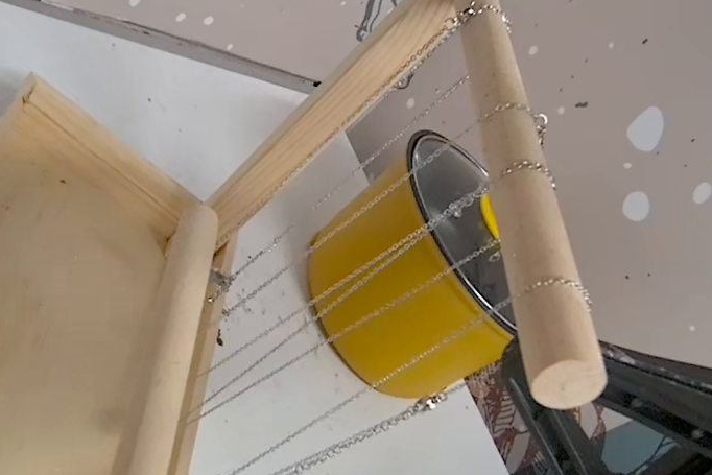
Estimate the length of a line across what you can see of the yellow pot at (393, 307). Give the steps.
Physical size ≈ 16.0 cm
Opposite edges: (385, 172), (427, 394)
Apparent size = √((427 - 385)² + (394 - 172)²) = 226 px
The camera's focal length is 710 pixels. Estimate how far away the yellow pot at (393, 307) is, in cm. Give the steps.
Depth = focal length × physical size / apparent size = 710 × 16.0 / 226 = 50.3 cm
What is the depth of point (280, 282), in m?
0.53
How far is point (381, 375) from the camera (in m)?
0.53
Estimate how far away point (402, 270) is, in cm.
48.0
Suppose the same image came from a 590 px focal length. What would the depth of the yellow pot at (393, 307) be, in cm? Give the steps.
Depth = focal length × physical size / apparent size = 590 × 16.0 / 226 = 41.8 cm
